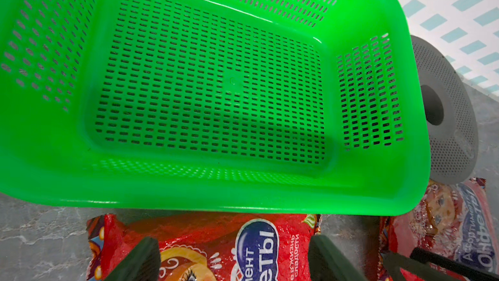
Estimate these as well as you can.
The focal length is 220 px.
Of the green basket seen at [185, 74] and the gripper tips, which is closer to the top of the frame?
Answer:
The green basket seen at [185, 74]
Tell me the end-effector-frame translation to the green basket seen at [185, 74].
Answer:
Left: 52 mm; up: 26 mm; forward: 190 mm
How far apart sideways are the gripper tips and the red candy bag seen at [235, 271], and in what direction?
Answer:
Right: 4 mm
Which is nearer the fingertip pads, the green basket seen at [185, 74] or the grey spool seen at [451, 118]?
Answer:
The green basket
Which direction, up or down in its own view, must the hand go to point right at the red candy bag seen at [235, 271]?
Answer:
Down
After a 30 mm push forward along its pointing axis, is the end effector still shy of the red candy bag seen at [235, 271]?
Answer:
Yes
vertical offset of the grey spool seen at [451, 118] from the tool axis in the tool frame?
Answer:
Down: 39 mm
